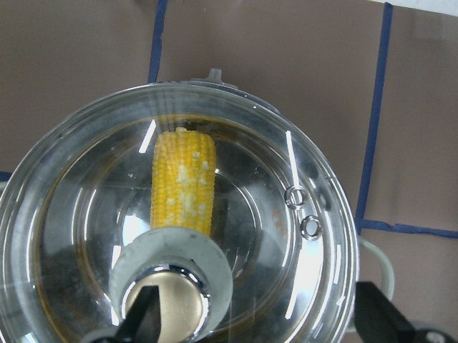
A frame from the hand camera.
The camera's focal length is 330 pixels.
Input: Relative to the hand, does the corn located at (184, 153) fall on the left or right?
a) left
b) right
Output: a
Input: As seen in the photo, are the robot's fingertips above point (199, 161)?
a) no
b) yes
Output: a
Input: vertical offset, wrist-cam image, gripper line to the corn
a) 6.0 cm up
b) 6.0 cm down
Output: a
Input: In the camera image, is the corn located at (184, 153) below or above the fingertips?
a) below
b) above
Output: b
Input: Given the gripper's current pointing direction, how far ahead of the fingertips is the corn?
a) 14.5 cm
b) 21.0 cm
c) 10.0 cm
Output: c
